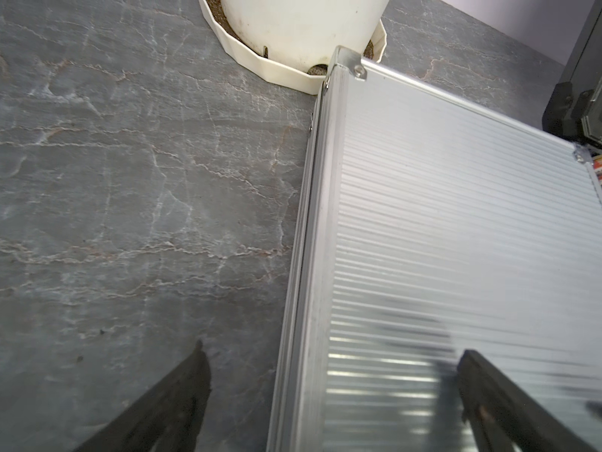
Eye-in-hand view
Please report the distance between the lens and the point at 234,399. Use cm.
13.0 cm

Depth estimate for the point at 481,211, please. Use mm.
124 mm

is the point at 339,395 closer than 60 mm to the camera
no

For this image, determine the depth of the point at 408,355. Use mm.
90 mm

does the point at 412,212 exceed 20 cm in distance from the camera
no

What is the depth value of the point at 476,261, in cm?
11.2 cm

